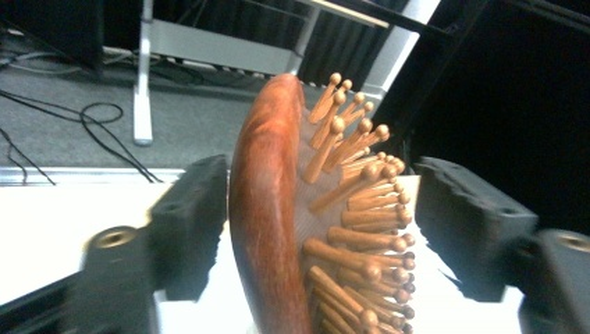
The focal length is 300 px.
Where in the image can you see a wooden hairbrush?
[278,209]

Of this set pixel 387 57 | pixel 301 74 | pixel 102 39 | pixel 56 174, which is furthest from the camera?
pixel 387 57

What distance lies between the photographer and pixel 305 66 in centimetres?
213.6

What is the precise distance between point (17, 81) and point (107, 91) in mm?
330

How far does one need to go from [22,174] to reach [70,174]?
0.12 meters

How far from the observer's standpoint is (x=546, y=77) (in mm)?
1012

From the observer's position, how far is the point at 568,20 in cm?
96.0

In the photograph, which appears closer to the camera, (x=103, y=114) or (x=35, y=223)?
(x=35, y=223)

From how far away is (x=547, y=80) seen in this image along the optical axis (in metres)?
1.01

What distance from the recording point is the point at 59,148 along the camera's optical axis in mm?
1118

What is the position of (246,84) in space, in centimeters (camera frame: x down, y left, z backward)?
(-56.0, 32.4, -203.2)

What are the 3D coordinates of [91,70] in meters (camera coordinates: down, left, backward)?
(-0.434, 0.911, -1.338)

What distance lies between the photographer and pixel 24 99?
1233 mm

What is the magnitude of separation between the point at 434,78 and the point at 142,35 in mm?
1246

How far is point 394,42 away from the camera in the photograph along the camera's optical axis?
2.32m

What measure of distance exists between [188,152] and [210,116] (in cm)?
33.9

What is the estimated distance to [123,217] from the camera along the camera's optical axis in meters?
0.29

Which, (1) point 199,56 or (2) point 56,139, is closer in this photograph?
(2) point 56,139
